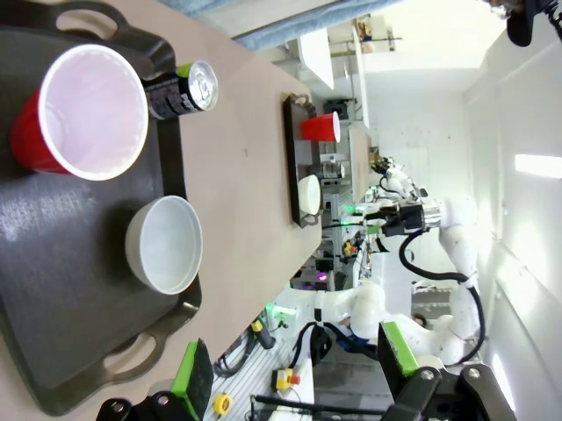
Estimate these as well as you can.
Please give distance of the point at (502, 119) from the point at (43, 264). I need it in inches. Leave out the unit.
169.6
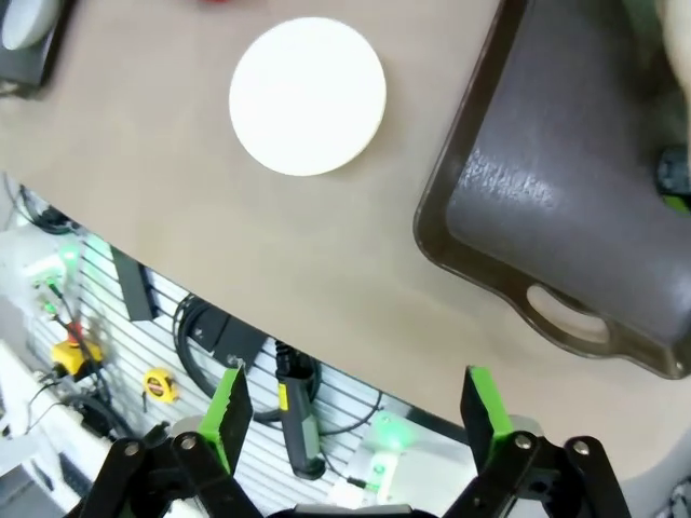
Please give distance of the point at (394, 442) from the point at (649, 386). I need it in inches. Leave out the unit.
13.4
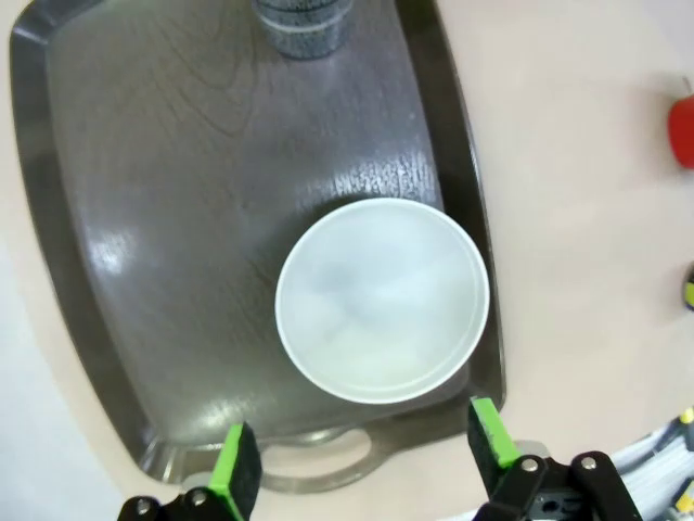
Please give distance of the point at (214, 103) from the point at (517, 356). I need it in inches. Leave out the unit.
11.4
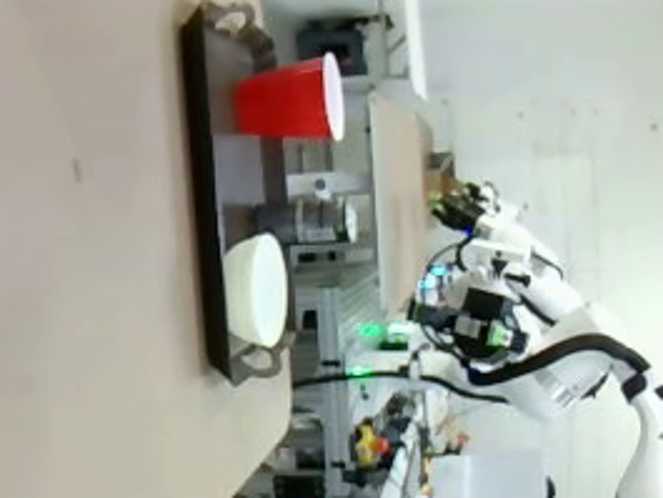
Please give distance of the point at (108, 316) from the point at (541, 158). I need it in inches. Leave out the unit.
185.9
